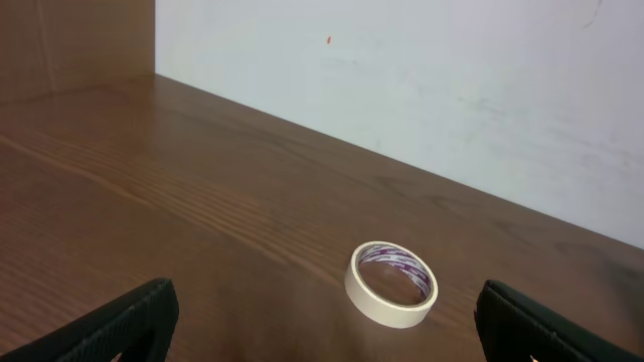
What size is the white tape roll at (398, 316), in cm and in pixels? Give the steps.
Physical span ≈ 8.4 cm
Edges: (351, 259), (428, 310)
Span in the image = √((428 − 351)² + (310 − 259)²) = 92 px
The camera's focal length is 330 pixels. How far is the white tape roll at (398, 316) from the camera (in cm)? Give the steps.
Distance from the camera = focal length × physical span ÷ span in the image = 330 × 8.4 ÷ 92 = 30.1 cm
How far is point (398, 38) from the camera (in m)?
0.534
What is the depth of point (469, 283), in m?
0.380
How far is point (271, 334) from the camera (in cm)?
26.6
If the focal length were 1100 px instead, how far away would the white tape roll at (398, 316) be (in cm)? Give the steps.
Distance from the camera = focal length × physical span ÷ span in the image = 1100 × 8.4 ÷ 92 = 100.4 cm
